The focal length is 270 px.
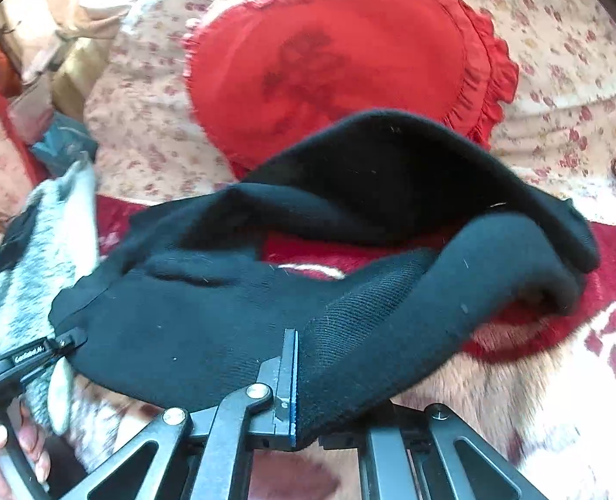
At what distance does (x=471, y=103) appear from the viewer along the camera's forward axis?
22.0 centimetres

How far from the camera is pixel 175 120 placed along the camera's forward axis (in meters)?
0.440

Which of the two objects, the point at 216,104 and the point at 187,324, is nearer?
the point at 187,324

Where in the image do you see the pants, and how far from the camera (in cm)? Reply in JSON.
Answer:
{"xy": [218, 310], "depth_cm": 19.1}

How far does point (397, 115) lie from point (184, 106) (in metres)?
0.464

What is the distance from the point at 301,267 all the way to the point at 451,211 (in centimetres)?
11.6

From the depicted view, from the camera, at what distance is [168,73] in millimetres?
443

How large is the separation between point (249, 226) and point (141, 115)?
496 millimetres

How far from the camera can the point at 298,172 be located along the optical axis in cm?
20.0

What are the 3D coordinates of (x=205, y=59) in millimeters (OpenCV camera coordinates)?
(-126, -247, 258)

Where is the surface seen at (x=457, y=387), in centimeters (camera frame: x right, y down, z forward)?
(8.3, 7.2, 11.5)

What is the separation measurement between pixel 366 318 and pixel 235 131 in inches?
11.39

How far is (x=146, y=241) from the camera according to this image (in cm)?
26.8

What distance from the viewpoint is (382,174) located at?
0.155 m

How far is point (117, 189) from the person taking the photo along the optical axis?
1.487 feet

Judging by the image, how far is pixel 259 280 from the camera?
0.197 metres

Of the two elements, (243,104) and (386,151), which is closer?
(386,151)

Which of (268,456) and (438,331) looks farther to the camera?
(268,456)
